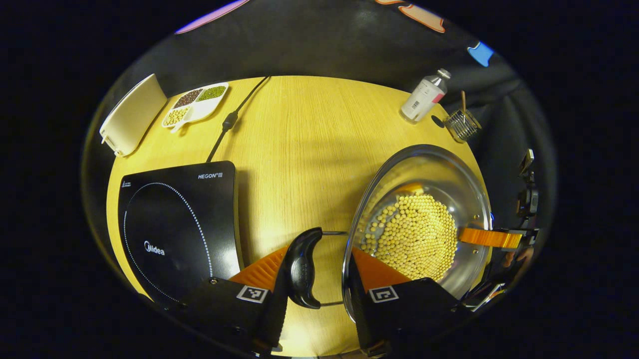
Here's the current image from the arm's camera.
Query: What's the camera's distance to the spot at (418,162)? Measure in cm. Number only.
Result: 15.8
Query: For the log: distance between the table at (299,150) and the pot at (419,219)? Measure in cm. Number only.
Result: 20.3
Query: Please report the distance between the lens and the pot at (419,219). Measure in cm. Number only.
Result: 19.0
